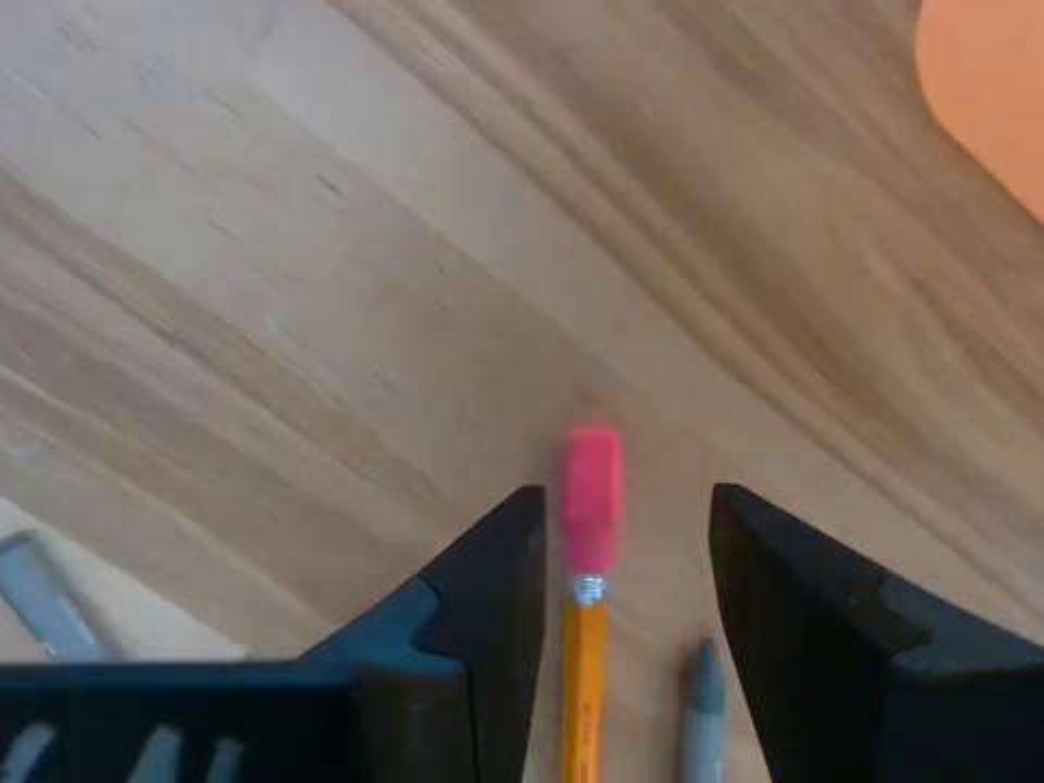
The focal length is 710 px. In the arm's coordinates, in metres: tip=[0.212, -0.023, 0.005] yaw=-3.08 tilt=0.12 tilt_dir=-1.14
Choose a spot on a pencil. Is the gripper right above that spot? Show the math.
Pencil: pixel (586, 570)
Where the gripper would land: (633, 467)
Offset right in the image ≈ -0.008 m
Offset up in the image ≈ -0.020 m
Image right, in the arm's axes = (cos(yaw), sin(yaw)) = (cos(-3.08), sin(-3.08)) = (-0.998, -0.062)
Image up, in the arm's axes = (-sin(yaw), cos(yaw)) = (0.062, -0.998)
Move = offset right × image right + offset up × image up = -0.008 × (-0.998, -0.062) + (-0.020) × (0.062, -0.998) = (0.007, 0.020) m
New position = tip + move = (0.212, -0.023) + (0.007, 0.020) = (0.219, -0.003) m
Distance to move = √(0.007² + 0.020²) = 0.021 m
Lined up (within 0.02 m)? 0.021 ≥ 0.02, so no
